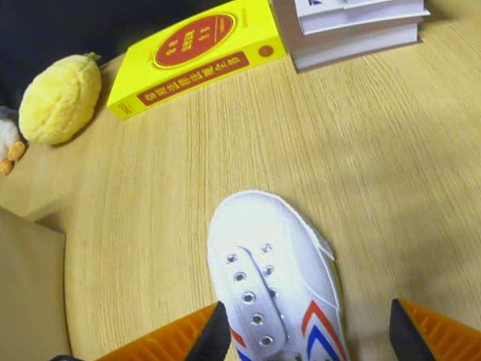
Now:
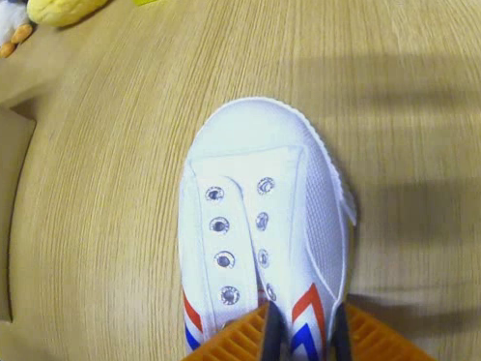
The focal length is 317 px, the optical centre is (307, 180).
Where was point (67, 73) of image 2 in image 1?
[80, 188]
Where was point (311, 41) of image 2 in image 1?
[271, 134]
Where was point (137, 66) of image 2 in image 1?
[142, 176]
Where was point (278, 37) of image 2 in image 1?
[246, 135]
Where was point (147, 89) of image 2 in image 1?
[157, 194]
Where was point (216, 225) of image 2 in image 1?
[240, 282]
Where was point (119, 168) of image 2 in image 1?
[154, 260]
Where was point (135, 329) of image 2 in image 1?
out of view
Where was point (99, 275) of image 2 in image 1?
hidden
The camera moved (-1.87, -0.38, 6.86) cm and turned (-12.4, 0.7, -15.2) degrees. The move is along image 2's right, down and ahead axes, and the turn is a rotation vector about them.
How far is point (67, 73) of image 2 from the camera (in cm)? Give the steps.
Match in image 1: (80, 188)
Lens distortion: too large to triangulate
Estimated depth ≈ 28.8 cm
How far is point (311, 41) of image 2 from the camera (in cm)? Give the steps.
Match in image 1: (271, 134)
Lens distortion: too large to triangulate
Estimated depth ≈ 21.8 cm
